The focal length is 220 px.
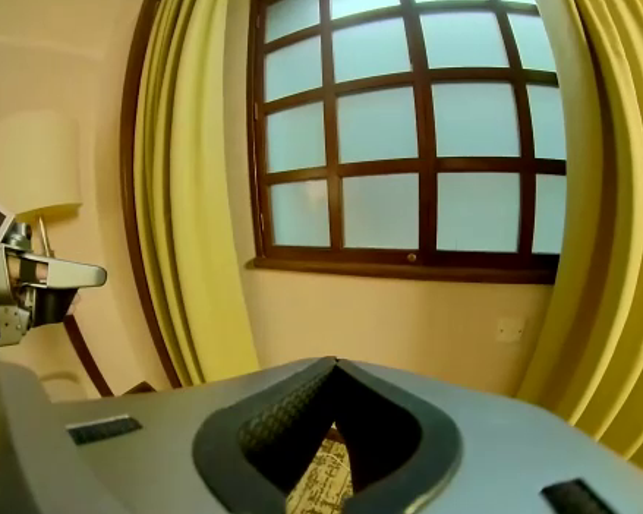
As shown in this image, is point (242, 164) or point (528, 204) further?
point (242, 164)

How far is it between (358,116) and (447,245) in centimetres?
46.1

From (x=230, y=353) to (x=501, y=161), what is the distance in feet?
3.28

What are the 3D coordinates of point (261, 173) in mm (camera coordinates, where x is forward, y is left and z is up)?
(754, 220, 300)

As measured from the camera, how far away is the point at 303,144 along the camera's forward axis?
668 millimetres

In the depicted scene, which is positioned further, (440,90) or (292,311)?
(292,311)

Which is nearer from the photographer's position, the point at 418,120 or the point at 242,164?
the point at 418,120

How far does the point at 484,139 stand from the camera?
0.45 metres

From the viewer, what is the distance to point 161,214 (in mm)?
617

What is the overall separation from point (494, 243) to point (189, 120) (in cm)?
92.5

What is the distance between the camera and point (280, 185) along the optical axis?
0.74 m

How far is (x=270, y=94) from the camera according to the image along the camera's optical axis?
0.67 m

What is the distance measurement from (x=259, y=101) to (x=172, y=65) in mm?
333

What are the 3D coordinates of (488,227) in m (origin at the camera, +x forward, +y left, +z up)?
(0.508, -0.456, 0.076)

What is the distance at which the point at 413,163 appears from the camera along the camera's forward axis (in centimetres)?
54.8

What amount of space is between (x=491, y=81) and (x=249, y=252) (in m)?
0.98

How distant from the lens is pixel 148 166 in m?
0.62

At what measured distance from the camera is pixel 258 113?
0.70 m

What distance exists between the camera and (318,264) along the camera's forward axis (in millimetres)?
731

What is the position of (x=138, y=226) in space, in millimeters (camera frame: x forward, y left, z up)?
(689, 681, 105)

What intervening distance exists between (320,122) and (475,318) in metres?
0.77
